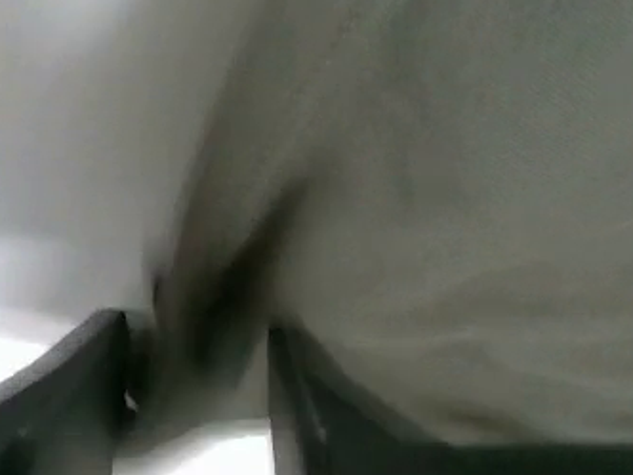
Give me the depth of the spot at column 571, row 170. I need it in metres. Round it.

0.19

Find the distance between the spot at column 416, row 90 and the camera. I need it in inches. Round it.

6

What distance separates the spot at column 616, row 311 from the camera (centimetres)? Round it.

25

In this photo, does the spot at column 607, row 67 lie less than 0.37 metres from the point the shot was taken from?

yes

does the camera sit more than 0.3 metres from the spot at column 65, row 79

no

